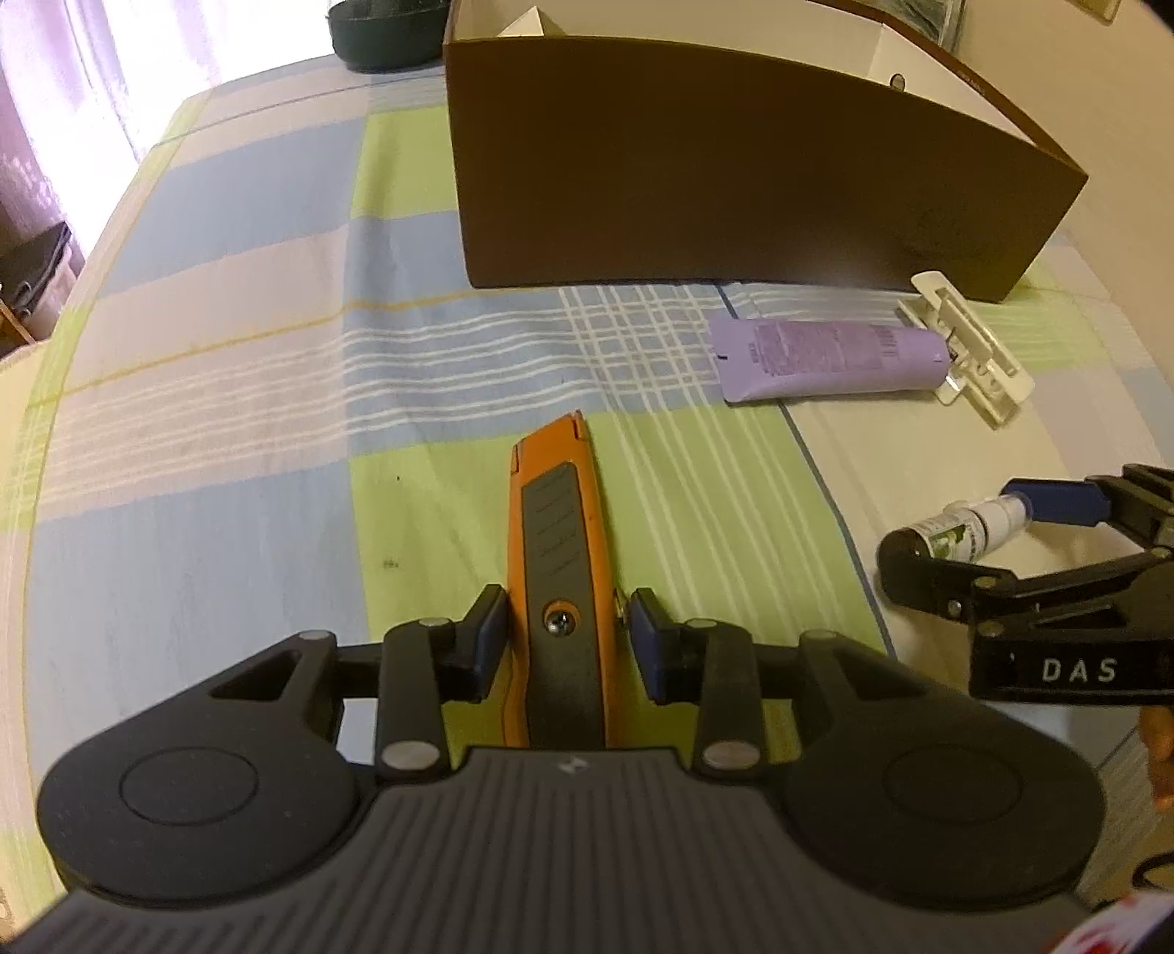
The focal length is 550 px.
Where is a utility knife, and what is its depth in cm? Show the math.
Position in the image: (560, 557)
Endpoints: (507, 580), (613, 580)
Size in pixels = 613 - 507 = 106 px
Actual size ~ 3.0 cm
Distance = focal length * actual size / size in pixels = 550 * 3.0 / 106 = 15.6 cm
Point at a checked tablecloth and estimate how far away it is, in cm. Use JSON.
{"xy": [219, 352], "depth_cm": 21.2}
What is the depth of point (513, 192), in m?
0.194
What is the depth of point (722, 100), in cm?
16.1
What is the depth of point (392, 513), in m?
0.183
